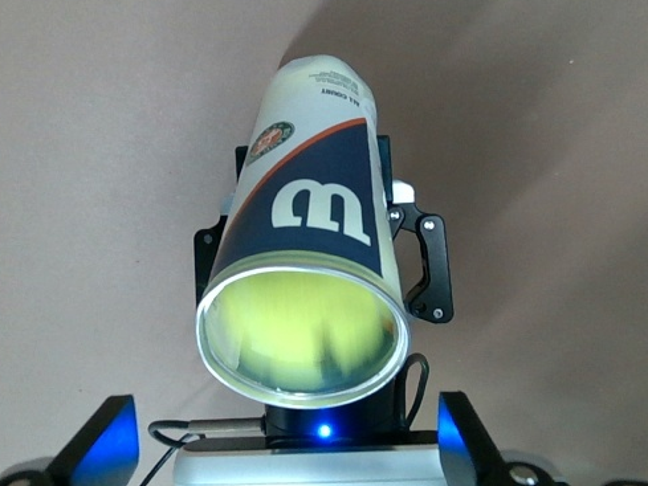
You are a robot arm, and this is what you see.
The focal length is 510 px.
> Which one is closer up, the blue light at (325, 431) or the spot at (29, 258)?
the blue light at (325, 431)
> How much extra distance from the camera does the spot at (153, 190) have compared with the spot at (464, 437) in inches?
10.2 inches
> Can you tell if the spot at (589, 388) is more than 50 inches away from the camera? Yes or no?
no
